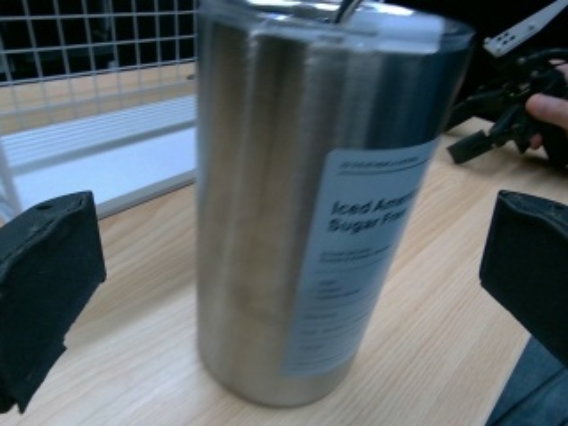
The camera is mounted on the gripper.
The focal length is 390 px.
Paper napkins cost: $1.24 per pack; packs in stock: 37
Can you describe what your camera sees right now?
A shiny metal cup with a printed label stands on a light wooden surface between my two dark gripper fingers. Behind it on the left are a wire grid and a white rack-like object. On the right, a person's hand is holding a black device.
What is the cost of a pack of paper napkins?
$1.24 per pack
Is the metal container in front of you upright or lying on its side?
Upright
Compare the depth of pixel <442, 151> and the tumbler near <306, 194>; which is closer to the camera?
tumbler near <306, 194>
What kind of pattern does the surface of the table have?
It has a light wood-grain pattern.
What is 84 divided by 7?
12
depth from camera for pixel <142, 394>
Report lengths in centimeters.
19.4
